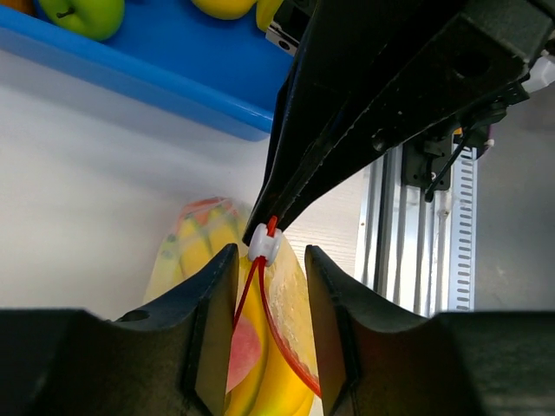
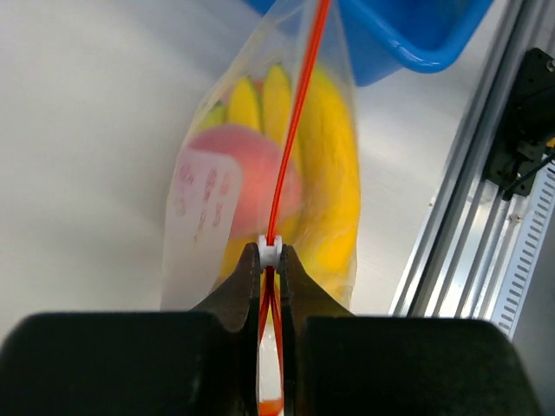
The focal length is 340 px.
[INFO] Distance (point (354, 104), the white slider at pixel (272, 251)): 30.8 centimetres.
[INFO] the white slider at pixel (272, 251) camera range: 13.5 centimetres.
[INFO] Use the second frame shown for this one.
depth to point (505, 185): 42.8 centimetres.
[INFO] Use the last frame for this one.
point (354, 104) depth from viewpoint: 39.4 centimetres.
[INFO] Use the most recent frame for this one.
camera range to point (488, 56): 44.7 centimetres.
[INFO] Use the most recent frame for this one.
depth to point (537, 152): 43.5 centimetres.
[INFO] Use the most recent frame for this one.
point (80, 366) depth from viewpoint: 3.0 centimetres.
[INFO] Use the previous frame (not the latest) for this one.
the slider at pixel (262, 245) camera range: 13.6 centimetres.
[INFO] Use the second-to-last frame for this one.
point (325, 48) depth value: 9.3 centimetres.
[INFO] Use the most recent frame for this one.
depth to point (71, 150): 32.5 centimetres.
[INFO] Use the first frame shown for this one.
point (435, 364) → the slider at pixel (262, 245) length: 10.0 centimetres.
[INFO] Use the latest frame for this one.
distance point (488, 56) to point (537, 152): 14.3 centimetres.
